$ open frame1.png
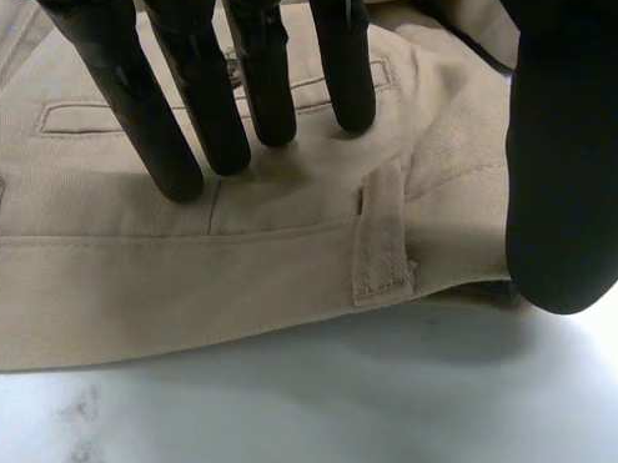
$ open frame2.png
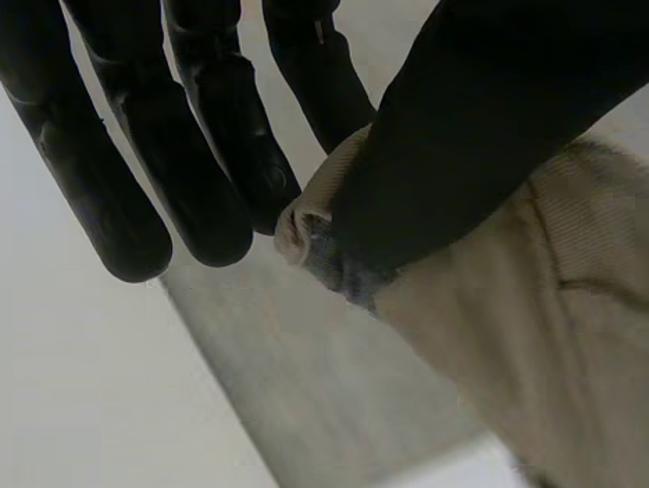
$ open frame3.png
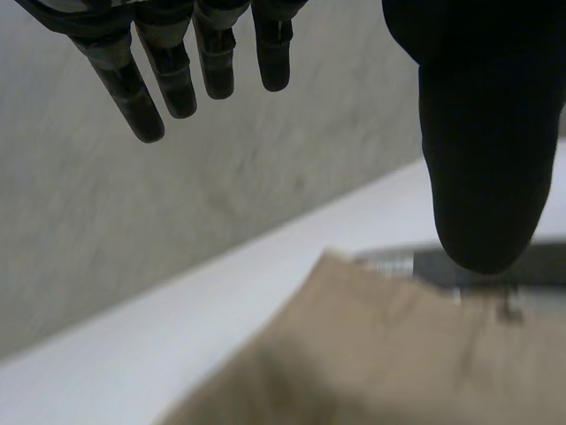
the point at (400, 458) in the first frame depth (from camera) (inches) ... 8.1
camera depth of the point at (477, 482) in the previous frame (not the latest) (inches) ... 20.9
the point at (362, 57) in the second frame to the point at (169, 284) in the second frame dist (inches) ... 13.2
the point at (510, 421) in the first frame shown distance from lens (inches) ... 8.2
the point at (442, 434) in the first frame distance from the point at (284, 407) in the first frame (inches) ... 2.8
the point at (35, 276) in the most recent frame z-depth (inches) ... 22.6
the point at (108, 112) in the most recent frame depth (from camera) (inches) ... 23.3
